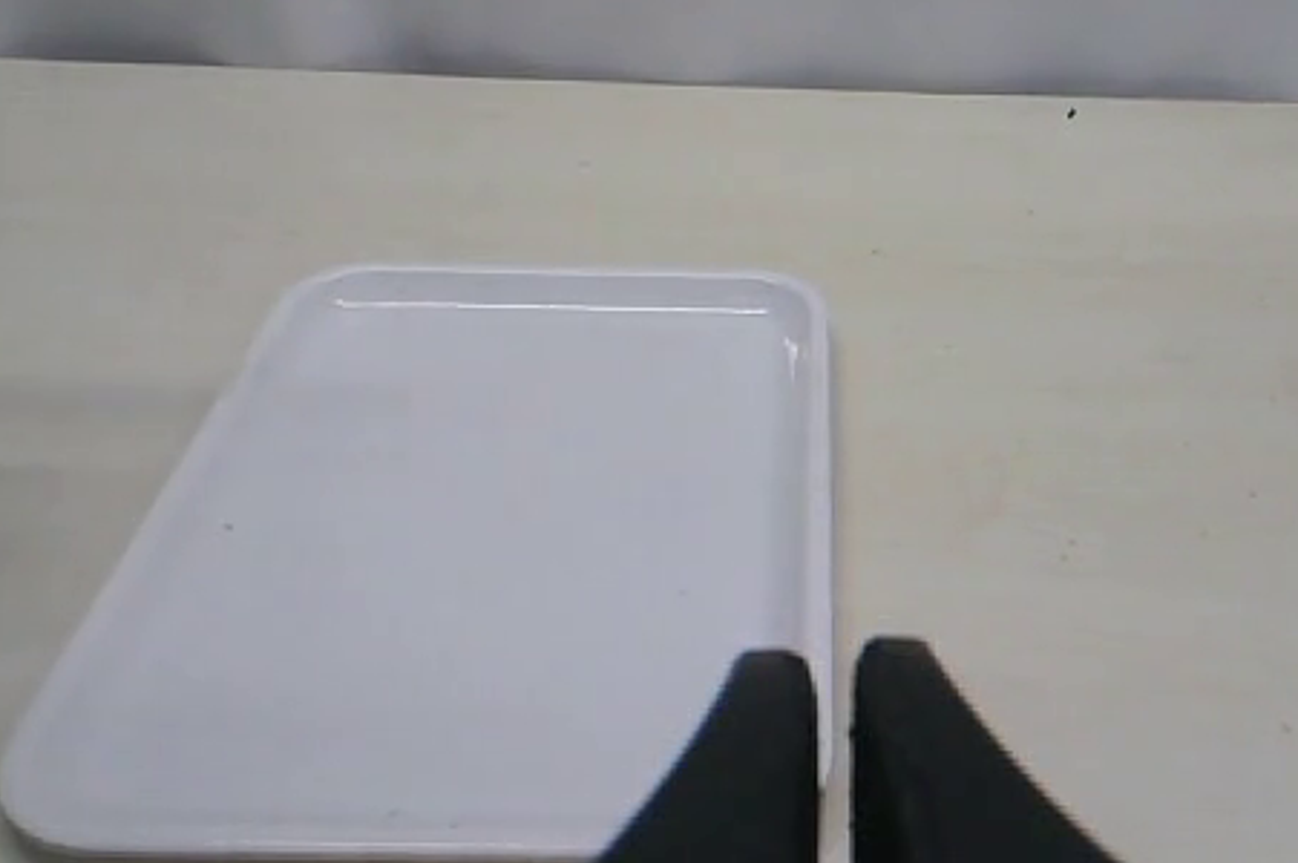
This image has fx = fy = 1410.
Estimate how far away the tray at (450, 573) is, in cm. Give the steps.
Physical size ≈ 20.0 cm
Opposite edges: (125, 560), (830, 572)
Apparent size = √((830 - 125)² + (572 - 560)²) = 705 px
Depth = focal length × physical size / apparent size = 1410 × 20.0 / 705 = 40.0 cm
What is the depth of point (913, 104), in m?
0.719
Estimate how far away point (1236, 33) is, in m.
0.708
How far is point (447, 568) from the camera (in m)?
0.417
